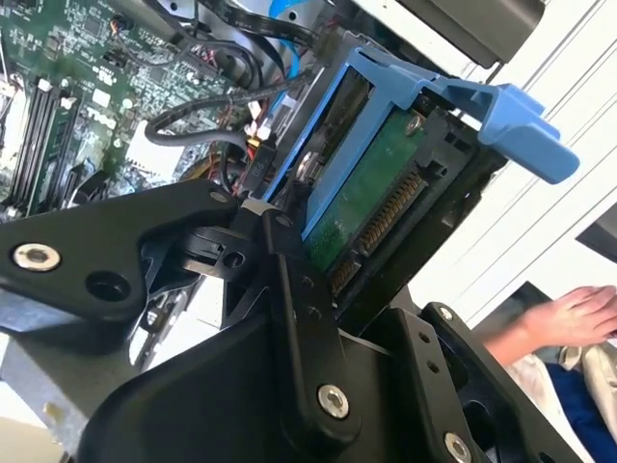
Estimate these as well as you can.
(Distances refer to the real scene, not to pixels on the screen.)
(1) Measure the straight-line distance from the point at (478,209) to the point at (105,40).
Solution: approximately 39.5 cm
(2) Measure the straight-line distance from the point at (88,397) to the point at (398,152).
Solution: approximately 8.9 cm
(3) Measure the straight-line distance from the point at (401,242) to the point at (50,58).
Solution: approximately 36.4 cm
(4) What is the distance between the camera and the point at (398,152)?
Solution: approximately 10.5 cm
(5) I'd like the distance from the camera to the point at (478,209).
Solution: approximately 41.6 cm
